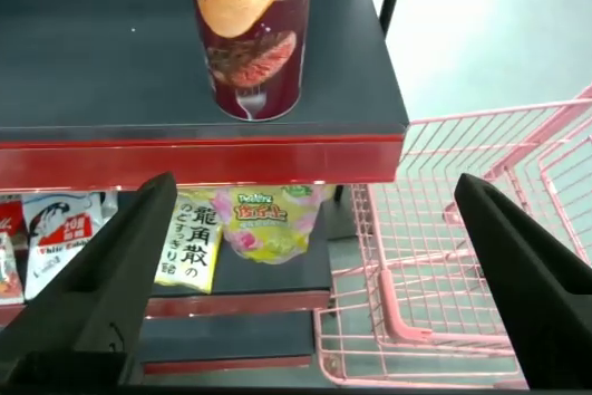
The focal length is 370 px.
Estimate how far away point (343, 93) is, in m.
0.272
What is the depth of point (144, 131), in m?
0.248
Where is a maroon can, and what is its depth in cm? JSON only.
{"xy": [253, 53], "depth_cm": 20.6}
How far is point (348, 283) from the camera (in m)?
1.143
